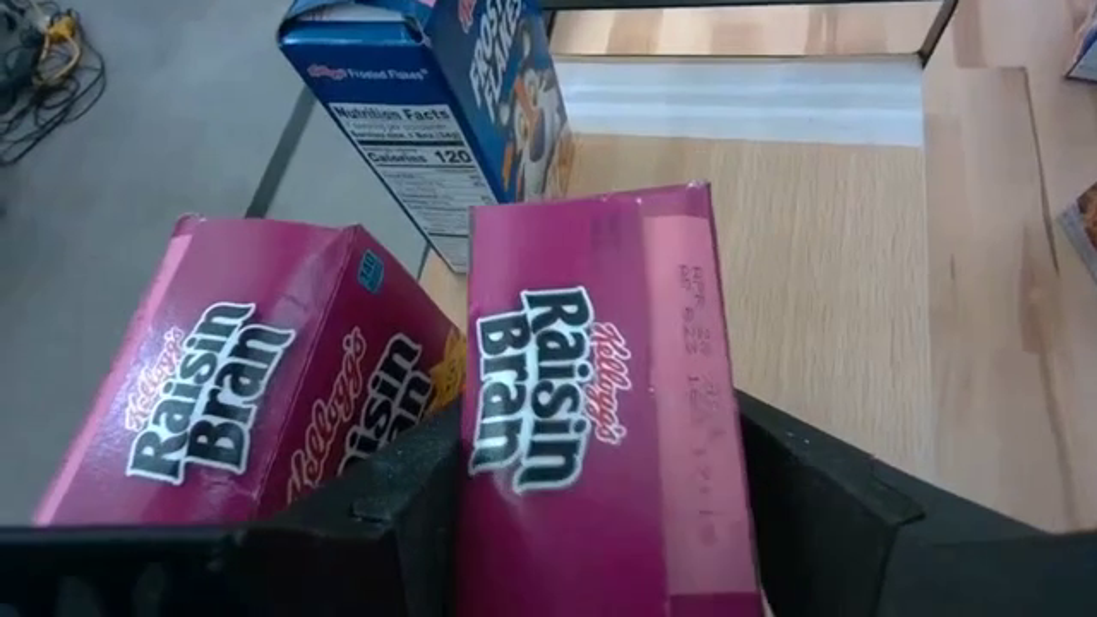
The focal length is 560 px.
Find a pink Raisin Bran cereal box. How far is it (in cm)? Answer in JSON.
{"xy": [604, 528], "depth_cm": 7.0}
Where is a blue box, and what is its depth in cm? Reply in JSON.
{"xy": [429, 74], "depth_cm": 13.1}
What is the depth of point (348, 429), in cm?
10.4
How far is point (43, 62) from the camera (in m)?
2.219
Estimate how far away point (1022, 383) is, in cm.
31.1
